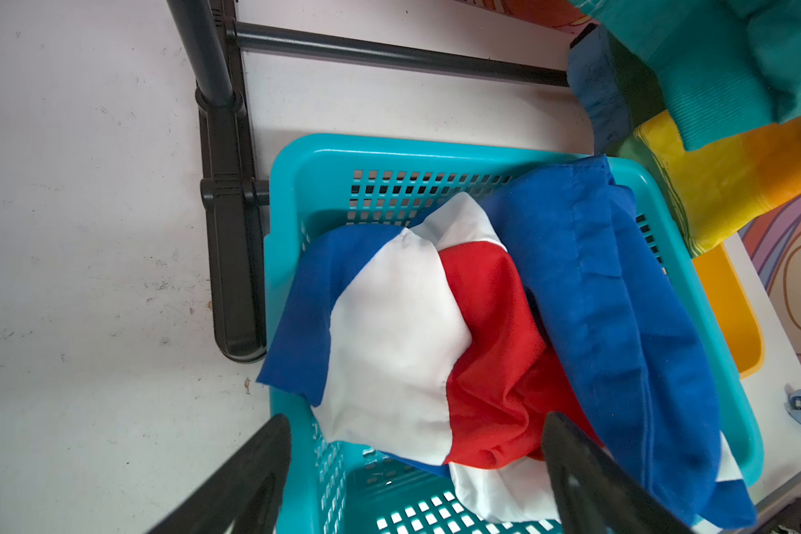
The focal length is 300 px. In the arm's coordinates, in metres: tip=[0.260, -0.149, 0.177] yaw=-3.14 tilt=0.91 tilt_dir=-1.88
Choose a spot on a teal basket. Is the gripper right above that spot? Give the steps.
Teal basket: pixel (339, 179)
Going straight down, the gripper lands at: (368, 416)
Offset right in the image: about -0.027 m
Offset up in the image: about 0.138 m
Image right, in the arm's axes = (cos(yaw), sin(yaw)) = (cos(-3.14), sin(-3.14)) = (-1.000, -0.002)
Image up, in the arm's axes = (-sin(yaw), cos(yaw)) = (0.002, -1.000)
Move = offset right * image right + offset up * image up = -0.027 * (-1.000, -0.002) + 0.138 * (0.002, -1.000) = (0.027, -0.138) m
Goal = tip + move = (0.260, -0.149) + (0.027, -0.138) = (0.287, -0.287) m
Length of the move = sqrt(0.027^2 + (-0.138)^2) = 0.141 m
Lined up (within 0.02 m)? 0.141 >= 0.02, so no
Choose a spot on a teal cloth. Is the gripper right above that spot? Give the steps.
Teal cloth: pixel (742, 60)
Going straight down, the gripper lands at: (368, 416)
Offset right in the image: about 0.186 m
Offset up in the image: about 0.182 m
Image right, in the arm's axes = (cos(yaw), sin(yaw)) = (cos(-3.14), sin(-3.14)) = (-1.000, -0.002)
Image up, in the arm's axes = (-sin(yaw), cos(yaw)) = (0.002, -1.000)
Move = offset right * image right + offset up * image up = 0.186 * (-1.000, -0.002) + 0.182 * (0.002, -1.000) = (-0.186, -0.182) m
Goal = tip + move = (0.260, -0.149) + (-0.186, -0.182) = (0.074, -0.331) m
Length of the move = sqrt((-0.186)^2 + (-0.182)^2) = 0.260 m
Lined up (within 0.02 m)? 0.260 >= 0.02, so no
